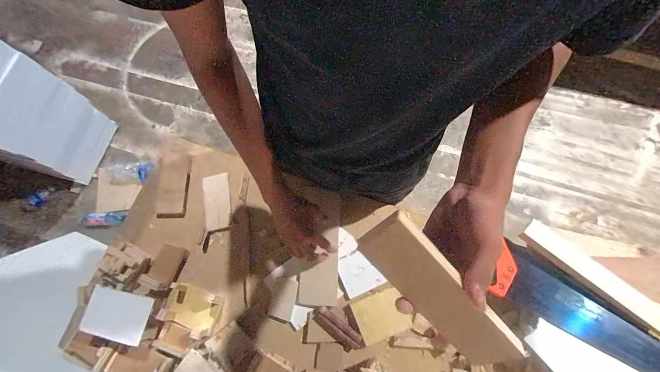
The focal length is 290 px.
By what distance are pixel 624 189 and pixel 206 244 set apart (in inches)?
75.68

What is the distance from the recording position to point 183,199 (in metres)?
0.681

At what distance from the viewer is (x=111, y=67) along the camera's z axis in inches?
66.07

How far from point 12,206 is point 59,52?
106.0 cm

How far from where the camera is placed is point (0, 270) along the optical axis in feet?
3.608

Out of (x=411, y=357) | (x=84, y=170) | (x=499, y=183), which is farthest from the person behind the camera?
(x=84, y=170)

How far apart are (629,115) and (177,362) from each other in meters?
2.302

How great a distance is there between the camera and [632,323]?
48.7 cm

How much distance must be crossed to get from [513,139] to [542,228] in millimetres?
358

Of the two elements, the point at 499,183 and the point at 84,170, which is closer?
the point at 499,183

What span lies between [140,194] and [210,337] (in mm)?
376

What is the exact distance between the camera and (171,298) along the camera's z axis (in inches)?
23.67

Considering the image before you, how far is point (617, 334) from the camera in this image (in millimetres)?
469

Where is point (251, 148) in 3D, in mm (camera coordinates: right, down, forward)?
(-135, -64, 491)

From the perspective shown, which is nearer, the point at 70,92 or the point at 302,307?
the point at 302,307

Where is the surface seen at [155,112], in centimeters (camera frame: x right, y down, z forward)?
(-102.0, -42.7, 166.5)

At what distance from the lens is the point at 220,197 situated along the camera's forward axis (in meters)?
0.682

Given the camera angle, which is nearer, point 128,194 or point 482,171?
point 482,171

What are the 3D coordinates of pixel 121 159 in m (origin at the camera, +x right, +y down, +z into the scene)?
(-1.176, -0.147, 1.602)

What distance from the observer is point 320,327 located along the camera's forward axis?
0.578 meters

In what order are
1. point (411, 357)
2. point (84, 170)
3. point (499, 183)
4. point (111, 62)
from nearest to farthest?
point (499, 183), point (411, 357), point (84, 170), point (111, 62)

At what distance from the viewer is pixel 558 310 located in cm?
52.6

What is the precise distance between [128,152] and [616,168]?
2.641 meters
